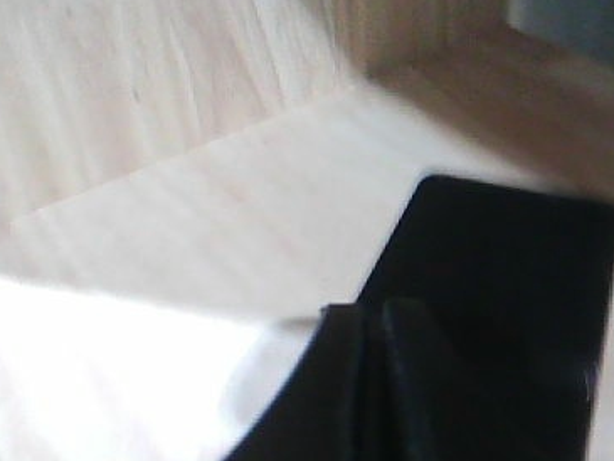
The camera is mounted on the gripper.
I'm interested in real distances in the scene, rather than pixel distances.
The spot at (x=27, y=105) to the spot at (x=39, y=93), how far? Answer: 6 mm
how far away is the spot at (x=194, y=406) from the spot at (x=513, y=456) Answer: 182 mm
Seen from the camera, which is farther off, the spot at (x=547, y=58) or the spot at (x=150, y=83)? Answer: the spot at (x=547, y=58)
